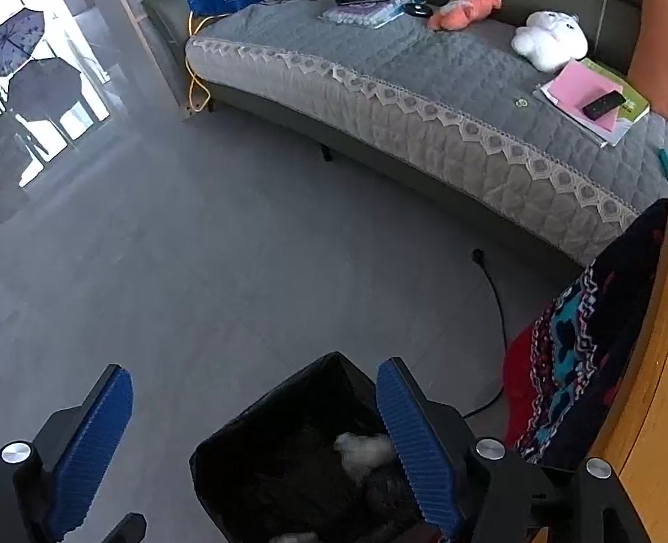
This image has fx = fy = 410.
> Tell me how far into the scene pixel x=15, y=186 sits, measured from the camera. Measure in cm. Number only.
168
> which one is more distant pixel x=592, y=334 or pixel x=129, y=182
pixel x=129, y=182
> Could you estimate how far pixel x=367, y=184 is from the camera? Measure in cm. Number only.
126
